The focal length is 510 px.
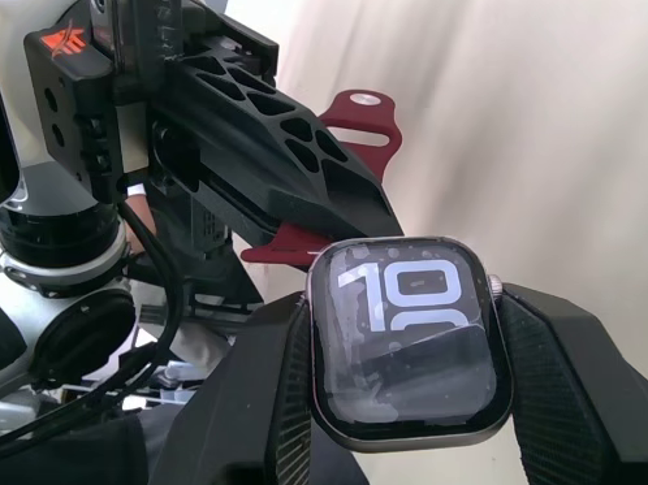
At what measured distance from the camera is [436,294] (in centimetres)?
9.5

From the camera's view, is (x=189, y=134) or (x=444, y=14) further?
(x=444, y=14)

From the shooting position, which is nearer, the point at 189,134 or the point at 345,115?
the point at 189,134

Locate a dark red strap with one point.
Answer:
[349,137]

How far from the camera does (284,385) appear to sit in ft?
0.226

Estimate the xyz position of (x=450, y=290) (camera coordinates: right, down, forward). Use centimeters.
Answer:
(2.4, 0.9, 9.5)

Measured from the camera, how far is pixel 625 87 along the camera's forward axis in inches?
5.18

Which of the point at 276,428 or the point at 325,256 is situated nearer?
the point at 276,428

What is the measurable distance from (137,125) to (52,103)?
21 millimetres

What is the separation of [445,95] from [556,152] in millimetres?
65

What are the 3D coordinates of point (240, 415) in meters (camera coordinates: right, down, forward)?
(-0.010, 0.022, 0.064)

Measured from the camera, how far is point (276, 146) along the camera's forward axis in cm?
11.3

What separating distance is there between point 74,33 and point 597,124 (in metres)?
0.139

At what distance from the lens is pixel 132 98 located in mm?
129

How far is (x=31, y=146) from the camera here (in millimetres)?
153

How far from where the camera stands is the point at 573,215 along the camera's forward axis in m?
0.139

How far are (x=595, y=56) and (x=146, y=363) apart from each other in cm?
26.6

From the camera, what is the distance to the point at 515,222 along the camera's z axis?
0.155m
